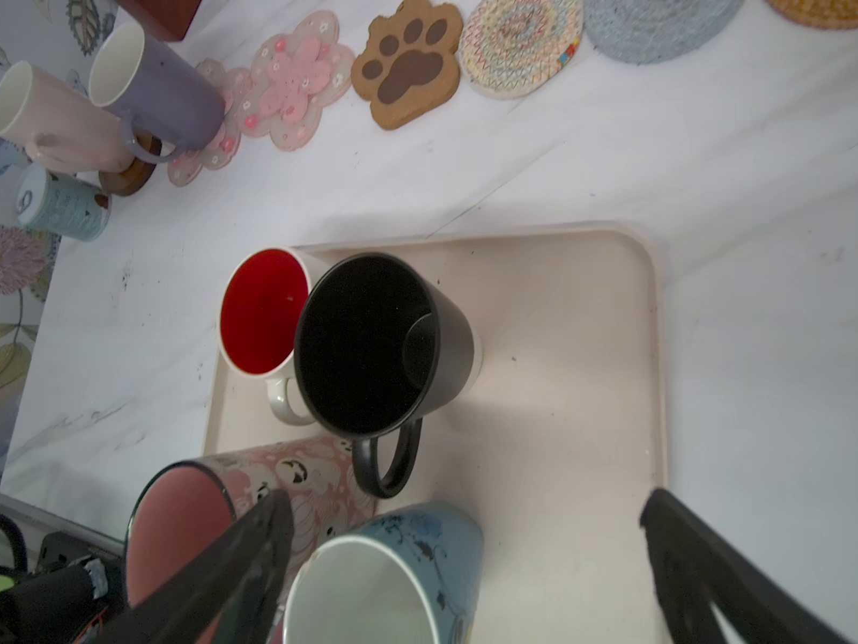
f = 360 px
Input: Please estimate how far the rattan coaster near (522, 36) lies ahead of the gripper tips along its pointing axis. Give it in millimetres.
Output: Estimated 295 millimetres.
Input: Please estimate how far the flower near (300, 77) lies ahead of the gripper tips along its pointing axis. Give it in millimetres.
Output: Estimated 393 millimetres.
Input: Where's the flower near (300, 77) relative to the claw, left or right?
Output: Should be left.
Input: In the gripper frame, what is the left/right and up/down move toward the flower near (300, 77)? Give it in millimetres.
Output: Shift 171 millimetres to the left and 117 millimetres up.
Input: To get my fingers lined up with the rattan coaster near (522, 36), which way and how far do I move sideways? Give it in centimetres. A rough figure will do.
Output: 5 centimetres to the right, more or less.
